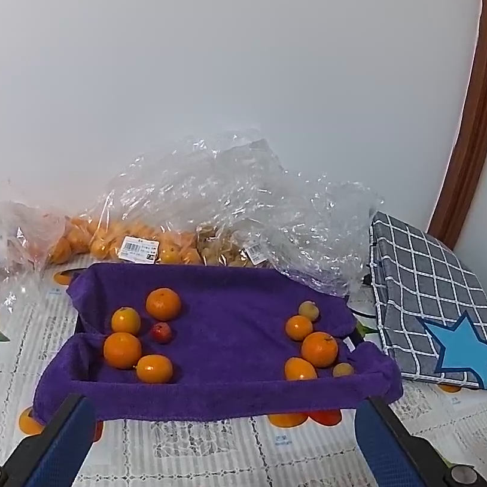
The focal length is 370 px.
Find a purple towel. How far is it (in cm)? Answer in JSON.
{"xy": [230, 347], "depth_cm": 42.8}
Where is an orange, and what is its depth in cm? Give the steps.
Location: (119, 349)
Opposite edges: (103, 350), (142, 350)
Apparent span = 142 - 103 = 39 px
Actual span ≈ 4.1 cm
Distance = focal length * actual span / apparent span = 370 * 4.1 / 39 = 38.9 cm
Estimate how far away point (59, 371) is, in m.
0.318
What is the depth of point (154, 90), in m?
0.504
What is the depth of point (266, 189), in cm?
54.3
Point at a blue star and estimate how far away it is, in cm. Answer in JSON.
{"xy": [462, 349], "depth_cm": 45.0}
